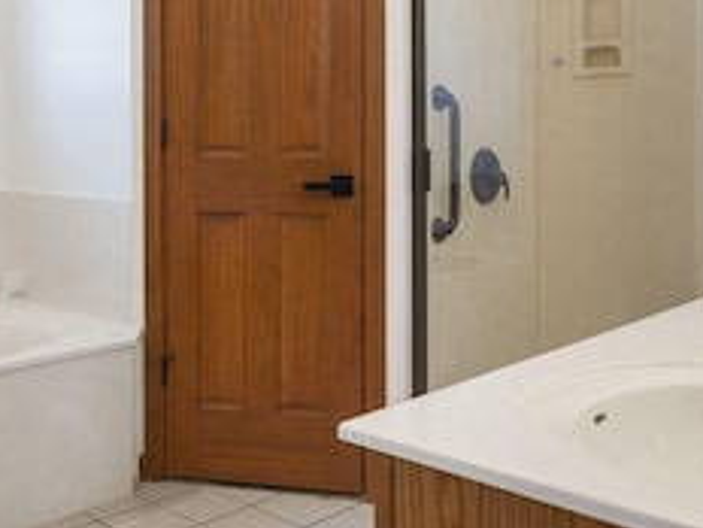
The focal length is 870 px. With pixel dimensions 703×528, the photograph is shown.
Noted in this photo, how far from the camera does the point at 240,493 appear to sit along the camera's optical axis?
2.83 metres

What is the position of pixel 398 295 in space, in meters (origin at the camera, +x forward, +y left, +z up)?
(2.74, -0.12, -0.09)

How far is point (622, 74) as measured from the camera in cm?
286

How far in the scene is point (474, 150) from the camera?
9.32 feet

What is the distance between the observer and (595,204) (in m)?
2.99

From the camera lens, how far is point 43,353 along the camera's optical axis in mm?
2466

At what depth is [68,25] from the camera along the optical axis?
2.93m

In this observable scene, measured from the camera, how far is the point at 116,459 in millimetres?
2699

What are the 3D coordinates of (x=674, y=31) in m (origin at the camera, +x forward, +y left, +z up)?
(2.66, -0.88, 0.67)

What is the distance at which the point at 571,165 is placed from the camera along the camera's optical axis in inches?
119

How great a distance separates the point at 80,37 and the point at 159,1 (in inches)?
16.4

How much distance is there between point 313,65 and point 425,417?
1891mm

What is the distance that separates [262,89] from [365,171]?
16.1 inches

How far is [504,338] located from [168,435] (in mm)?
1137

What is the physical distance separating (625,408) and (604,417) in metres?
0.05

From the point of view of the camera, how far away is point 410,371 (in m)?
2.81

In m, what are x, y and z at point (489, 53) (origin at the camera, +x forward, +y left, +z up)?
(2.85, -0.42, 0.68)
